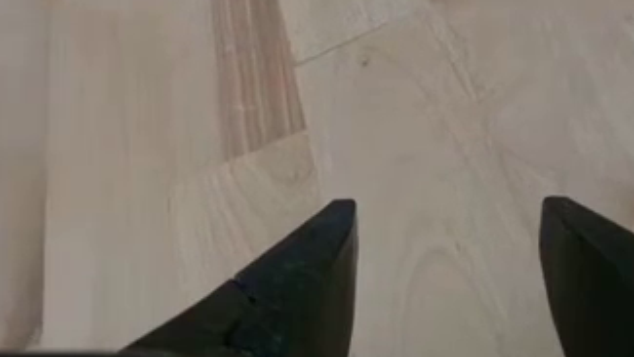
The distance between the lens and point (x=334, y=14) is 7.2 in.
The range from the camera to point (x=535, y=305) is 5.2 in.
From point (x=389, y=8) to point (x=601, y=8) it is 2.3 in.
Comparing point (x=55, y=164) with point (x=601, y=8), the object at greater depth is point (x=55, y=164).
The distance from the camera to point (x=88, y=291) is 7.5 in.
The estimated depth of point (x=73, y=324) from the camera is 7.5 in.
